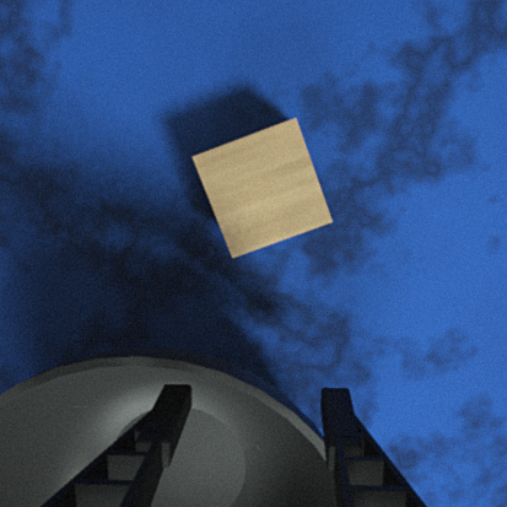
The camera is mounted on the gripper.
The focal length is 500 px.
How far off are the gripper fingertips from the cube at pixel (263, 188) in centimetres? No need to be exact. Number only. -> 7
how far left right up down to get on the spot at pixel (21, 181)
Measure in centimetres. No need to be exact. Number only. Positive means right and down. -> -9, -7
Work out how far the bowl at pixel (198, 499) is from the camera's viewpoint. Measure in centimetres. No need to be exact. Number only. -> 22
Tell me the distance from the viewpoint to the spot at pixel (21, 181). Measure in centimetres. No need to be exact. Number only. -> 20
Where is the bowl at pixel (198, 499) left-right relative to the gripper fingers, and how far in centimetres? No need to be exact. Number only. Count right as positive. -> -3
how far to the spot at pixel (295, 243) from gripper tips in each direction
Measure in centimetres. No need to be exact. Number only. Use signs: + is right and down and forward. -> 1, -4, 5
